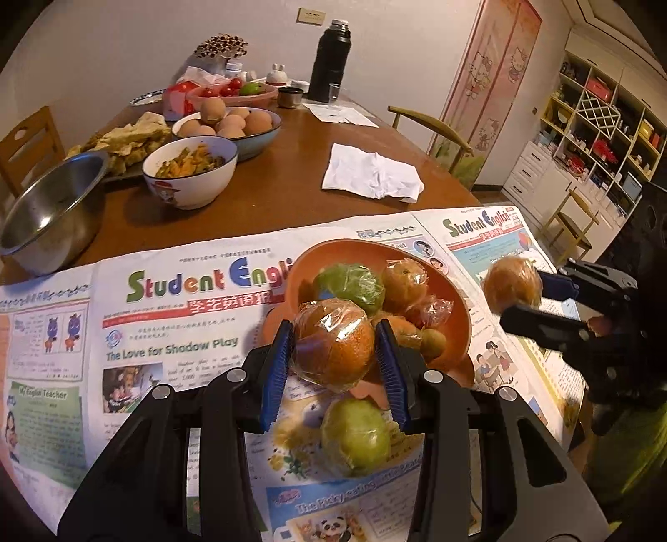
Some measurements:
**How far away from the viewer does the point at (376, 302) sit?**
18.2 cm or so.

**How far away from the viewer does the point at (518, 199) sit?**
243.0 cm or so.

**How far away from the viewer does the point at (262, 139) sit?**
32.5 cm or so.

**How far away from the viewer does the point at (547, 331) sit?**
9.3 cm or so.

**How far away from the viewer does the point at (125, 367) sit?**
13.3 cm or so.

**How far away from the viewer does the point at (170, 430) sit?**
5.0 cm or so.

